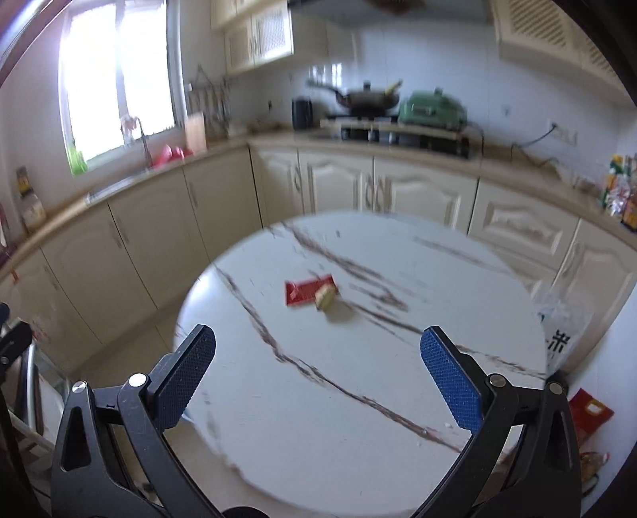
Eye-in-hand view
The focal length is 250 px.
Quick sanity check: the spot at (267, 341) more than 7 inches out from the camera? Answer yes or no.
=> Yes.
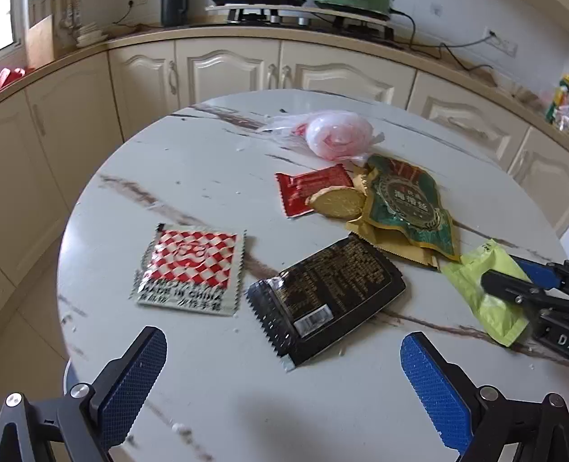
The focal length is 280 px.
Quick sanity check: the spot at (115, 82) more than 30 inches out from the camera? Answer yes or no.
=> Yes.
